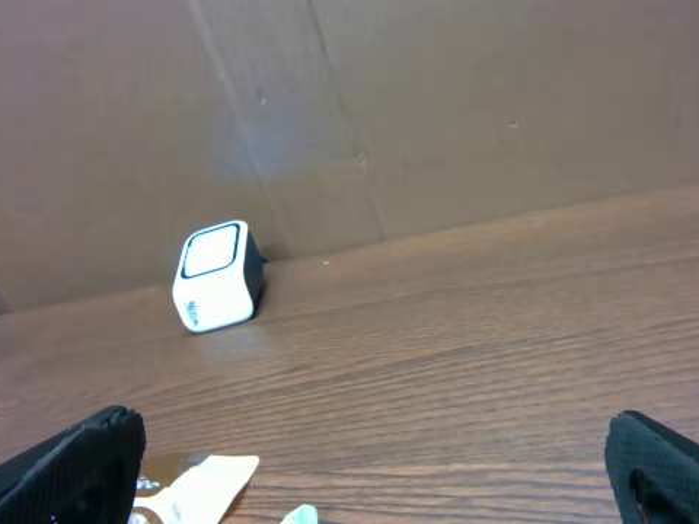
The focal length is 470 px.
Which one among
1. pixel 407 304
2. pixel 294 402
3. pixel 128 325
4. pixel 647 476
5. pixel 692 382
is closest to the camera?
pixel 647 476

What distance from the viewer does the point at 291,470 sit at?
0.342 m

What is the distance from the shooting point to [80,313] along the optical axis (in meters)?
0.795

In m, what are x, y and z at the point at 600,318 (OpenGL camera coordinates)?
(0.208, -0.046, -0.376)

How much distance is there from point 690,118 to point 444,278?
0.332 m

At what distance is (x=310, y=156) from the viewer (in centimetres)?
63.4

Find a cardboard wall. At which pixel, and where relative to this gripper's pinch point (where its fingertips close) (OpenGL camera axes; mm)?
(504,101), offset (176, 223, -446)

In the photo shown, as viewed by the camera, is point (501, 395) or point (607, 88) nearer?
point (501, 395)

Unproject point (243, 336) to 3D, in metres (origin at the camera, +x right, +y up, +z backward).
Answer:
(-0.118, -0.085, -0.545)

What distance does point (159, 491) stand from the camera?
1.084ft

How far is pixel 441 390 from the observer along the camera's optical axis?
0.364m

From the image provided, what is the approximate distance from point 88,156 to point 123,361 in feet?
1.079

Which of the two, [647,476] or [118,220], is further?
[118,220]

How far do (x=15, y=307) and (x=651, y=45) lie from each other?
3.635 ft

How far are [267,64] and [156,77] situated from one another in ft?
0.517

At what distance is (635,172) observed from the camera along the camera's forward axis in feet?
1.777

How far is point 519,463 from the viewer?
0.933 ft

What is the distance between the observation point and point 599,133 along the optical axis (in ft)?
1.745
